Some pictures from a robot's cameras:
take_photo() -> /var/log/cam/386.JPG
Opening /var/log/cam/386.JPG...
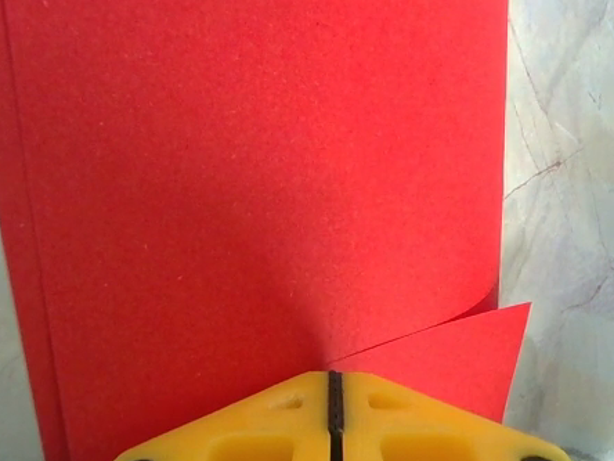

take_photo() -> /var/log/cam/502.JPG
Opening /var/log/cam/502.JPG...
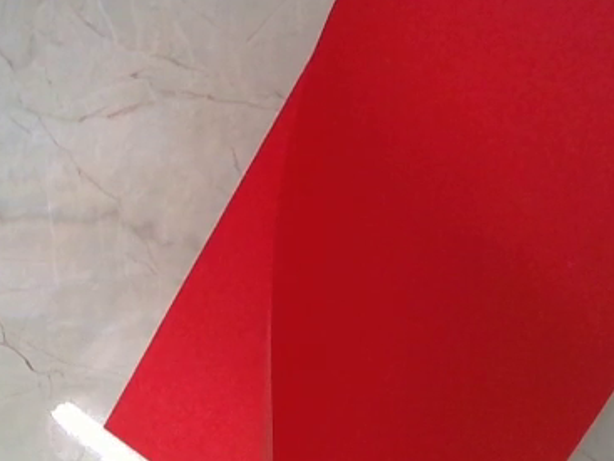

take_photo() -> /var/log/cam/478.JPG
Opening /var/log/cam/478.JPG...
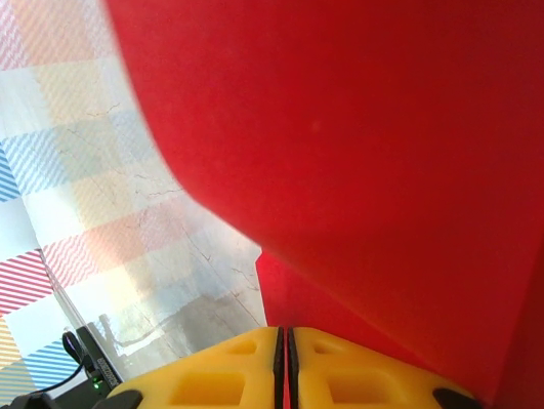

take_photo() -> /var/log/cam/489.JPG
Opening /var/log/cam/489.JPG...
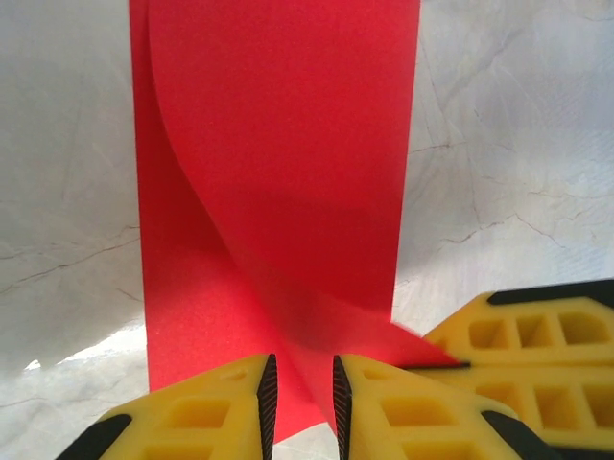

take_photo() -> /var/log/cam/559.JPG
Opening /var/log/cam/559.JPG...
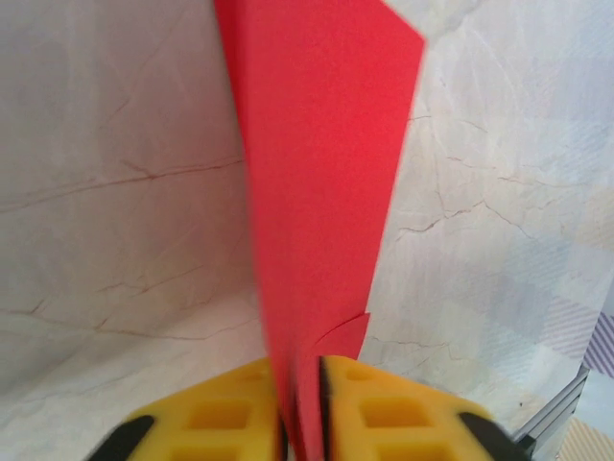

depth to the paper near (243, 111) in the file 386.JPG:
2.9 in.
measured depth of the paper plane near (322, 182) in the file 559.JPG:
4.5 in.
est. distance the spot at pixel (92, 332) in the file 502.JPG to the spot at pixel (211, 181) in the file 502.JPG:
2.0 in.
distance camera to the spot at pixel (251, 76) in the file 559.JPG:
3.7 in.
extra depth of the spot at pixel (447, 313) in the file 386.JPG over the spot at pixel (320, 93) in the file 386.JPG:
1.2 in.
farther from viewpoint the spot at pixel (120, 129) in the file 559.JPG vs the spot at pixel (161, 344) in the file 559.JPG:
The spot at pixel (161, 344) in the file 559.JPG.
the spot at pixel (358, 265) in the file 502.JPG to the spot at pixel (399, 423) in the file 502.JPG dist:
1.5 in.
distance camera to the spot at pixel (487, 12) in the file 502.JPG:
6.2 in.
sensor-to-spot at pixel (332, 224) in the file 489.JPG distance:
5.4 in.
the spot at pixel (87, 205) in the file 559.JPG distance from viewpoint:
3.3 in.
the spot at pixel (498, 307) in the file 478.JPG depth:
2.1 in.
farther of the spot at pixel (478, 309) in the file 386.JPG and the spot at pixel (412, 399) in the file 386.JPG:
The spot at pixel (478, 309) in the file 386.JPG.
